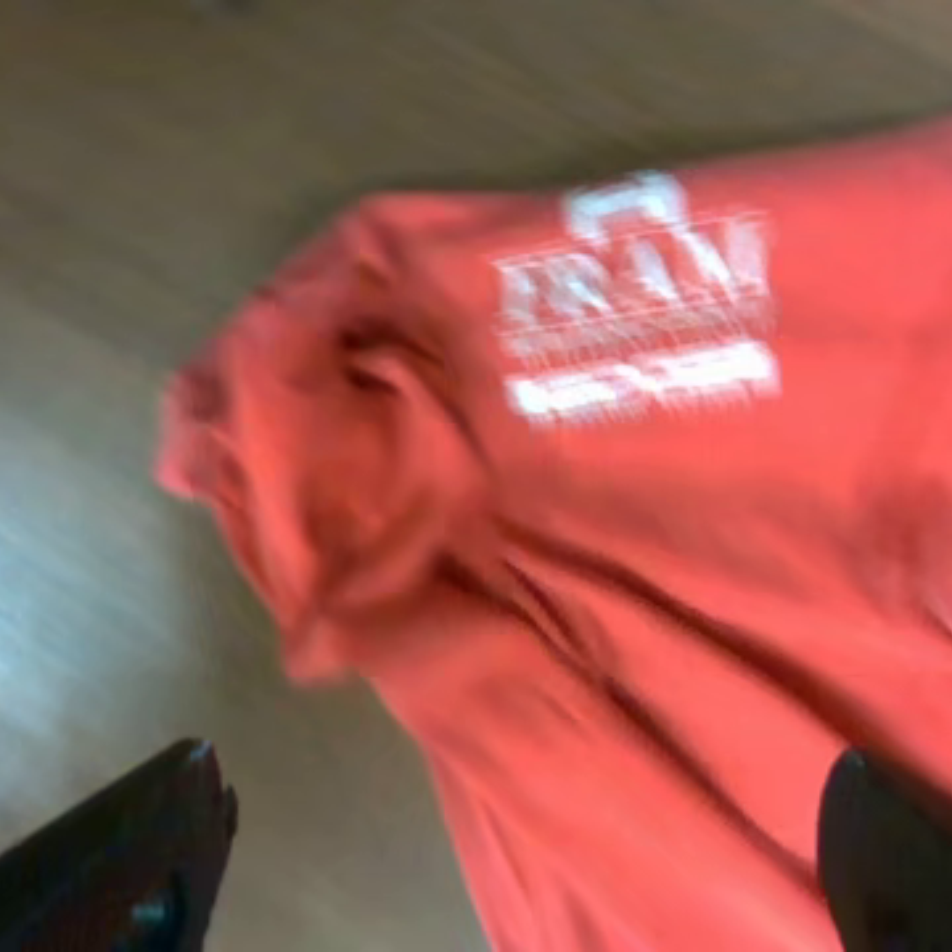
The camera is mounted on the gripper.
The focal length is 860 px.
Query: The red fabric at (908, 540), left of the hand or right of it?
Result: right
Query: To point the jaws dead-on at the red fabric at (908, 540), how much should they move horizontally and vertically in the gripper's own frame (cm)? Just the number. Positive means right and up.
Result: [15.3, -9.5]
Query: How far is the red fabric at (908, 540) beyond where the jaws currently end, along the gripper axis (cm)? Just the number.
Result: 22.9
